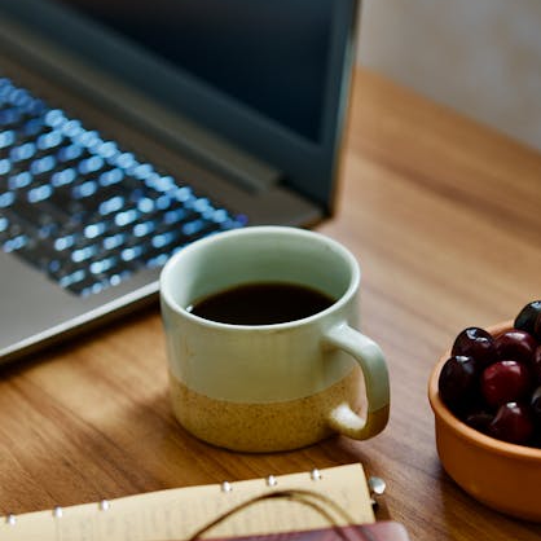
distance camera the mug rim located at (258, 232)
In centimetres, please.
81.1
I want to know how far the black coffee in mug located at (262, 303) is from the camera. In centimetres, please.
80.5
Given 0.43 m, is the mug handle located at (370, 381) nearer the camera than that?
no
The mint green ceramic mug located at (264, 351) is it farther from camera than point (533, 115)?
no
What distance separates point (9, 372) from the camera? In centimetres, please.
83.7
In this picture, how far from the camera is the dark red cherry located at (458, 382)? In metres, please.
0.733
